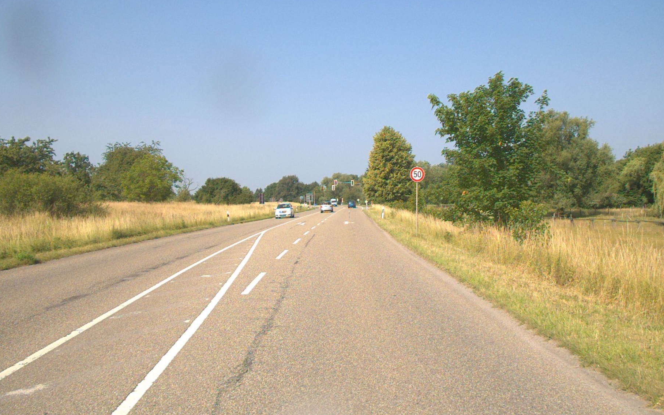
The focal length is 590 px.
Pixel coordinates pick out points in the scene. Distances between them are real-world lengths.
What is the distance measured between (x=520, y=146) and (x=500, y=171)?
1.21 metres

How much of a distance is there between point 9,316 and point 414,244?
45.9 feet

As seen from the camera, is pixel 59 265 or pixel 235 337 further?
pixel 59 265

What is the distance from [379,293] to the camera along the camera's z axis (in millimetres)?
9984

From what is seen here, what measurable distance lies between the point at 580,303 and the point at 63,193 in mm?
46868

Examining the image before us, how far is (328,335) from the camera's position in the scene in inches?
270

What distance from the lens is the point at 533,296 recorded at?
9.20 meters

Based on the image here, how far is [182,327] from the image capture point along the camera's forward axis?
24.0ft

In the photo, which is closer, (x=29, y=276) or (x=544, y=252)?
(x=29, y=276)

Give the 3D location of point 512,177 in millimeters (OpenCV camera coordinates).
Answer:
(6727, -1075, 21930)

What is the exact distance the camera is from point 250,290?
10.4 meters

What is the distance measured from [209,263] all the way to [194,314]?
22.6ft

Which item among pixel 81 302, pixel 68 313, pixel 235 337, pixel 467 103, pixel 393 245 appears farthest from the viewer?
pixel 467 103

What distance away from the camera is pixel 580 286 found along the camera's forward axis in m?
11.1

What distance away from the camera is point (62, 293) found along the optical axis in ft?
32.9

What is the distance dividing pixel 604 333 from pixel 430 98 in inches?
728

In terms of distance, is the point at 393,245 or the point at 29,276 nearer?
the point at 29,276

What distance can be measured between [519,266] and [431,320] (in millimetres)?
7267

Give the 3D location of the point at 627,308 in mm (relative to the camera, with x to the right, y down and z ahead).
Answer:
(4571, 1486, 9141)

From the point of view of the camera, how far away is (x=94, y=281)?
11636mm

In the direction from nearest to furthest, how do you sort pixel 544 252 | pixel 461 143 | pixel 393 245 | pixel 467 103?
pixel 544 252 → pixel 393 245 → pixel 467 103 → pixel 461 143

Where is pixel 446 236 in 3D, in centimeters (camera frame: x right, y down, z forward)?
(467, 115, 2417)

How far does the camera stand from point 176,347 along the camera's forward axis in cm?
622
